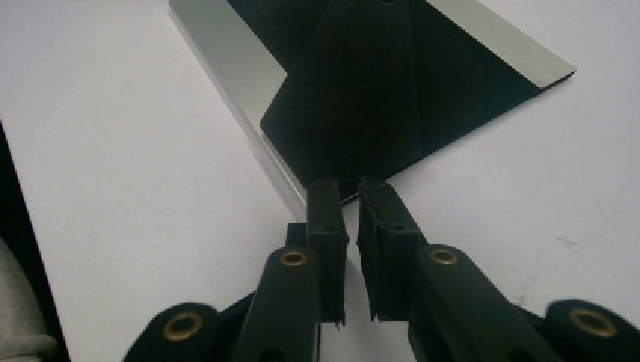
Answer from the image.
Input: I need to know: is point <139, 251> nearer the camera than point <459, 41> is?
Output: yes
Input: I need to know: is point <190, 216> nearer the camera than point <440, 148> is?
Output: yes
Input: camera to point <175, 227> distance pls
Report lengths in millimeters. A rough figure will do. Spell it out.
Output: one hundred twenty-two millimetres
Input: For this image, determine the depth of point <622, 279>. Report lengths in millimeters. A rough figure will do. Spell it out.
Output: one hundred nineteen millimetres
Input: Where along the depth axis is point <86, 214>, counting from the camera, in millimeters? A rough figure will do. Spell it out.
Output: one hundred twenty-two millimetres
